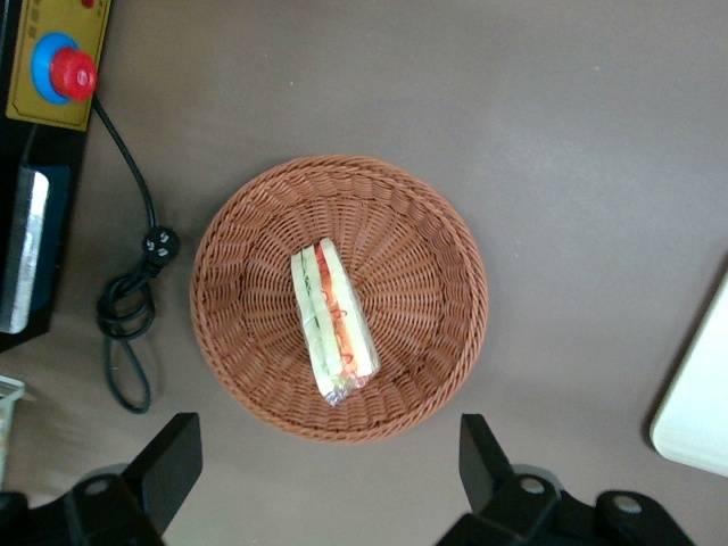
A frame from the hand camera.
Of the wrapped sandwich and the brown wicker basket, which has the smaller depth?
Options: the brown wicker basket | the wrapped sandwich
the wrapped sandwich
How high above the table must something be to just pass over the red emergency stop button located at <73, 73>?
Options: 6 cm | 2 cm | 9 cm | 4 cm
9 cm
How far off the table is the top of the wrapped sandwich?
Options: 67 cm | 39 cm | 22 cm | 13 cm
13 cm
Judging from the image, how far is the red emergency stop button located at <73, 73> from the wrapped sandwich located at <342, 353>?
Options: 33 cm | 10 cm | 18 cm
33 cm
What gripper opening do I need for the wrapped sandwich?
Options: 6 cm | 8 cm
6 cm
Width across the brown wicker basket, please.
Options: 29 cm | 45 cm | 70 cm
29 cm
